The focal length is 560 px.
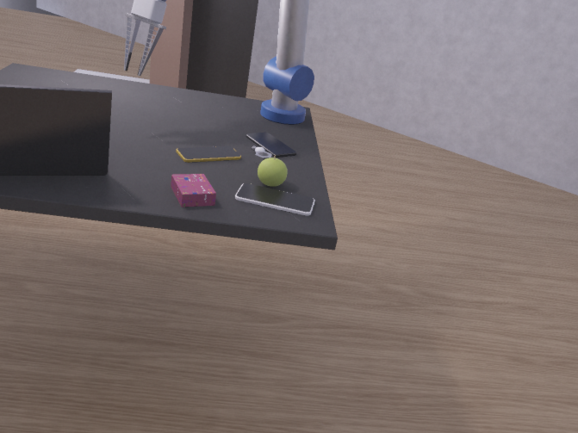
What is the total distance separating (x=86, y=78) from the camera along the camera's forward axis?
171.0cm

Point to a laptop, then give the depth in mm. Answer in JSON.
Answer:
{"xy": [27, 130], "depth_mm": 1028}

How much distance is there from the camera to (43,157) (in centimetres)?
108.0

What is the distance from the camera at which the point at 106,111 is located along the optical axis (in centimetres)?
104.8

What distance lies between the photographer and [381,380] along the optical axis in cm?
165.0

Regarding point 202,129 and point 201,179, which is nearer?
point 201,179

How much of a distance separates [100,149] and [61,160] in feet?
0.253

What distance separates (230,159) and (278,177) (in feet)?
0.578

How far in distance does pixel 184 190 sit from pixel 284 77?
24.62 inches

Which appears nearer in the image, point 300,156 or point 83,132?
point 83,132

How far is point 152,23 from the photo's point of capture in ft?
4.033

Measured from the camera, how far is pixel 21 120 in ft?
3.317

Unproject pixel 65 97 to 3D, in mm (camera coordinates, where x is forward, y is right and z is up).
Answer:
(1003, -400, 213)

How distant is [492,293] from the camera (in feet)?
7.153

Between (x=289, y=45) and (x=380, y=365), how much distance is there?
0.982 m

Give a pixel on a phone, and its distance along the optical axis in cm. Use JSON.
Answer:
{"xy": [271, 145], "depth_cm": 144.5}

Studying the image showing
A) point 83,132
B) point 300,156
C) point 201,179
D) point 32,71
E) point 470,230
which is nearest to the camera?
point 83,132

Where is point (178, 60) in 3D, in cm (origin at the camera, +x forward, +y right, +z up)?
(256.4, -50.7, 71.7)

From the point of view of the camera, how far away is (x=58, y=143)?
3.502 feet
